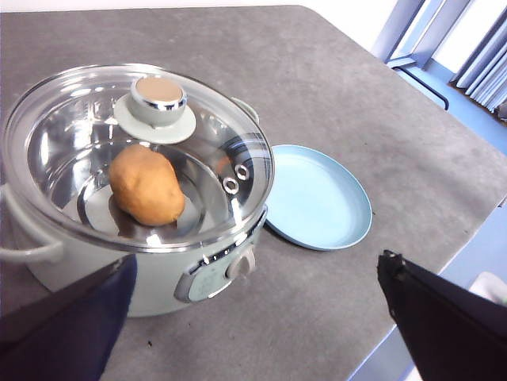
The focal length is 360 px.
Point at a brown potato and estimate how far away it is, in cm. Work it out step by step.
Pixel: (146, 190)
Opposite edges: (129, 146), (159, 224)
Size in the image = √((159 − 129)² + (224 − 146)²) = 84 px
True size ≈ 8.8 cm
Depth = focal length × true size / size in the image = 360 × 8.8 / 84 = 37.7 cm
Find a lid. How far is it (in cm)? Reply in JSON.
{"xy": [66, 132], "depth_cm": 35.8}
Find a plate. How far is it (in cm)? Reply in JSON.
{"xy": [319, 208], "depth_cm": 54.9}
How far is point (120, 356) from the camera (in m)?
0.340
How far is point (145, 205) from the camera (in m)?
0.351
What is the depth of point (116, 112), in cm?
31.2
